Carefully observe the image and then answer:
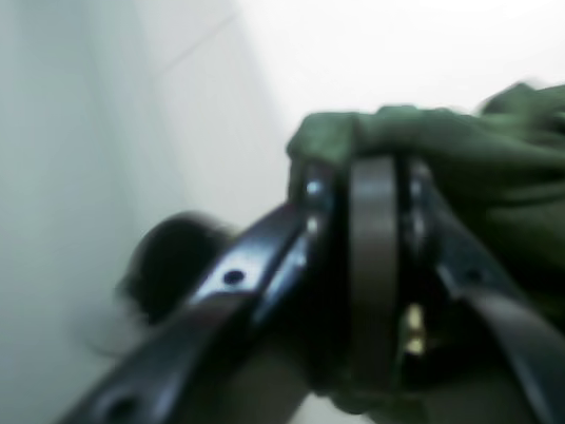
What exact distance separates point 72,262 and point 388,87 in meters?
0.264

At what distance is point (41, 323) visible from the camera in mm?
392

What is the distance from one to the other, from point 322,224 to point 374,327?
0.020 metres

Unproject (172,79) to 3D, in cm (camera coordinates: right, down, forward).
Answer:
(-10.6, -13.1, 59.2)

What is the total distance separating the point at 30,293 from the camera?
15.49 inches

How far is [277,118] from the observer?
1.627ft

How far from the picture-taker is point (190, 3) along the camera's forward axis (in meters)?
0.575

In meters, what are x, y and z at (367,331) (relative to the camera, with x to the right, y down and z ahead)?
(0.015, 0.021, 0.097)

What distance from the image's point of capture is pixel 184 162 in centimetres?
54.1

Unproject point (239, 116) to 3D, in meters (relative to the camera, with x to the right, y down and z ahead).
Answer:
(-0.036, -0.085, 0.524)

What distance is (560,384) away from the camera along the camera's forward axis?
2.37 inches

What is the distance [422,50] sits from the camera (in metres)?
0.427

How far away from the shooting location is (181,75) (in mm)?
595

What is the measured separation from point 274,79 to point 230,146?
2.79 inches

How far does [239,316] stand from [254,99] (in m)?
0.458

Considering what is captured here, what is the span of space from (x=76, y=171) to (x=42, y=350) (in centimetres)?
14.0

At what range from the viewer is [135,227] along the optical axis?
0.490m
